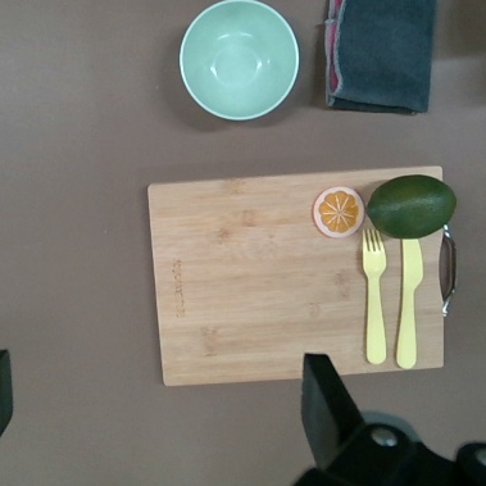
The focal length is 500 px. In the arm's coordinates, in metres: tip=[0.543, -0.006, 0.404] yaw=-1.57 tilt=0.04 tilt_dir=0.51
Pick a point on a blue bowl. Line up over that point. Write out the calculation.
Blue bowl: pixel (237, 51)
Spot straight below the gripper: (188, 209)
Offset right in the image ≈ 0.056 m
Offset up in the image ≈ 0.172 m
Image right, in the arm's axes = (cos(yaw), sin(yaw)) = (cos(-1.57), sin(-1.57)) = (0.001, -1.000)
Image up, in the arm's axes = (-sin(yaw), cos(yaw)) = (1.000, 0.001)
Move = offset right × image right + offset up × image up = 0.056 × (0.001, -1.000) + 0.172 × (1.000, 0.001) = (0.172, -0.056) m
Target = tip + move = (0.543, -0.006) + (0.172, -0.056) = (0.715, -0.062) m
Length of the move = √(0.172² + (-0.056)²) = 0.181 m
Lined up already (within 0.02 m)? 0.181 ≥ 0.02, so no
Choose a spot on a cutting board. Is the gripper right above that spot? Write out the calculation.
Cutting board: pixel (258, 291)
Spot straight below the gripper: (188, 209)
Offset right in the image ≈ 0.079 m
Offset up in the image ≈ -0.096 m
Image right, in the arm's axes = (cos(yaw), sin(yaw)) = (cos(-1.57), sin(-1.57)) = (0.001, -1.000)
Image up, in the arm's axes = (-sin(yaw), cos(yaw)) = (1.000, 0.001)
Move = offset right × image right + offset up × image up = 0.079 × (0.001, -1.000) + (-0.096) × (1.000, 0.001) = (-0.096, -0.079) m
Target = tip + move = (0.543, -0.006) + (-0.096, -0.079) = (0.447, -0.085) m
Length of the move = √((-0.096)² + (-0.079)²) = 0.124 m
Lined up (within 0.02 m)? 0.124 ≥ 0.02, so no
